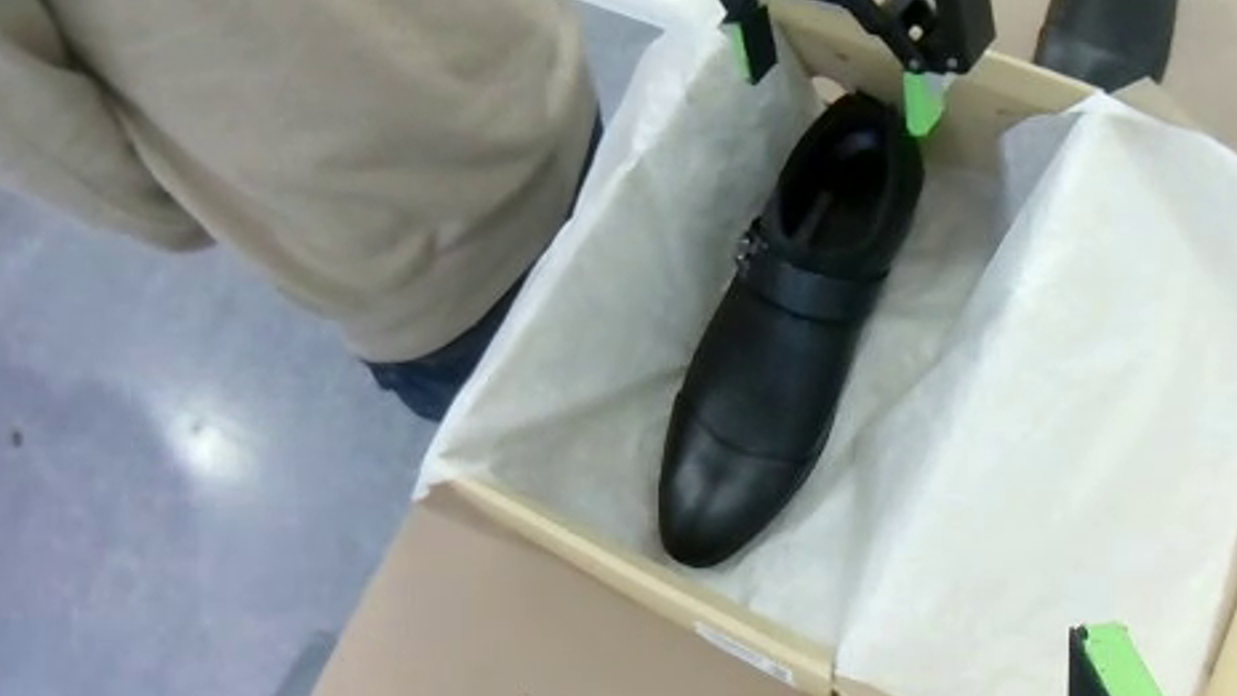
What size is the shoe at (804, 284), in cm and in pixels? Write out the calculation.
Physical size ≈ 26.8 cm
Edges: (693, 564), (878, 101)
Size in the image = sqrt((878 - 693)^2 + (564 - 101)^2) = 499 px
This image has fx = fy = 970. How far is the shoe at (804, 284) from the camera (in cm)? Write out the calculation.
Depth = focal length * physical size / size in the image = 970 * 26.8 / 499 = 52.1 cm
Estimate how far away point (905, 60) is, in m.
0.384
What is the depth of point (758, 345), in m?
0.492
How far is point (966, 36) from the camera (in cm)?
36.2
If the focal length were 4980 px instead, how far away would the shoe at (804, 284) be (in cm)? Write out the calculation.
Depth = focal length * physical size / size in the image = 4980 * 26.8 / 499 = 267.5 cm
